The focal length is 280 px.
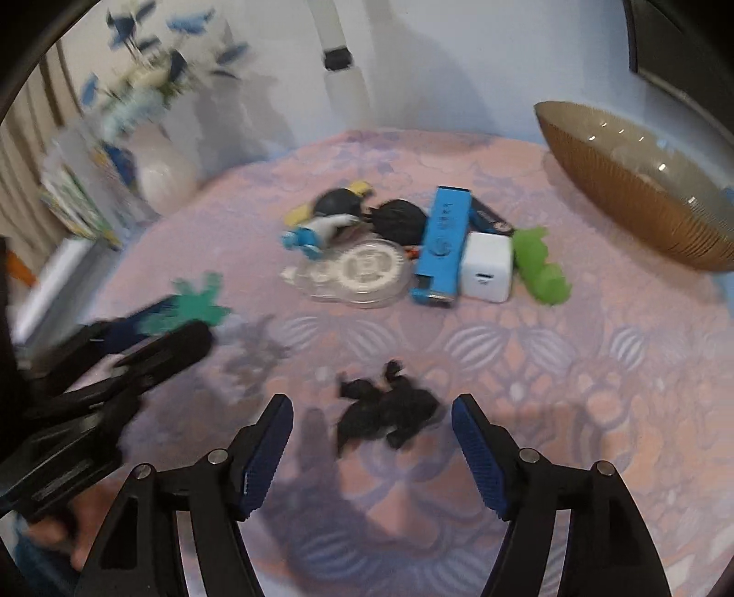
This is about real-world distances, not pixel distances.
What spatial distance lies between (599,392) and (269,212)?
301 millimetres

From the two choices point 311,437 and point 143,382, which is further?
point 311,437

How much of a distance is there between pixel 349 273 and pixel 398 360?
60mm

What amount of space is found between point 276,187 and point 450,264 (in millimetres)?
237

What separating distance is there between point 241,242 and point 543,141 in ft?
1.406

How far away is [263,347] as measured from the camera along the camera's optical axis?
16.2 cm

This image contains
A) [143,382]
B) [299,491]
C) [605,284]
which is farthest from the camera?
[605,284]

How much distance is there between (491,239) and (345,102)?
10.34 inches

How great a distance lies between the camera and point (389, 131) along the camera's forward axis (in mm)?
282

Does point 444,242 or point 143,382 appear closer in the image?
point 143,382

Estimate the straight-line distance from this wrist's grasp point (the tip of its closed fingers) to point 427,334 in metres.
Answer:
0.046

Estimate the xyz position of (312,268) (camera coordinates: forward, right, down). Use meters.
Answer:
(0.173, -0.036, -0.035)

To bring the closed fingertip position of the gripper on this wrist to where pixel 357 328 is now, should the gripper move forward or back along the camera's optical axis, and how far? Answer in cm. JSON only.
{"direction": "forward", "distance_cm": 2.7}

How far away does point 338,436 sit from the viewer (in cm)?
12.3

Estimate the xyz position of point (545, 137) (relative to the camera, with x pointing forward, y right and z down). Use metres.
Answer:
(0.167, 0.151, -0.160)

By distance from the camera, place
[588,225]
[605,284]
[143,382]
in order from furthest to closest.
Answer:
1. [588,225]
2. [605,284]
3. [143,382]

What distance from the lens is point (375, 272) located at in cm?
16.0

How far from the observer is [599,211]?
0.170 metres

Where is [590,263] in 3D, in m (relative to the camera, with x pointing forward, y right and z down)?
(0.146, 0.150, -0.041)

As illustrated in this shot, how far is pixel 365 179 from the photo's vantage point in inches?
9.57

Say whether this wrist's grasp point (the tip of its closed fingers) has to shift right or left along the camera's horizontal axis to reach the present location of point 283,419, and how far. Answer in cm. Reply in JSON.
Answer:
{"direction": "left", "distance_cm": 3.4}

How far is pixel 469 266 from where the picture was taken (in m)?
0.136

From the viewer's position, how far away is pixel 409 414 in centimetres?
11.7

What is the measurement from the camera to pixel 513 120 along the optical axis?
0.287 metres

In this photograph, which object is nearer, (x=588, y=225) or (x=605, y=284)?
(x=605, y=284)

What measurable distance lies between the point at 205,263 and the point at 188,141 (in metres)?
0.406

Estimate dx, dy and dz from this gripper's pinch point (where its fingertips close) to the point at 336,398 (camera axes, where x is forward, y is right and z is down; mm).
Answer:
(6, -18, 0)
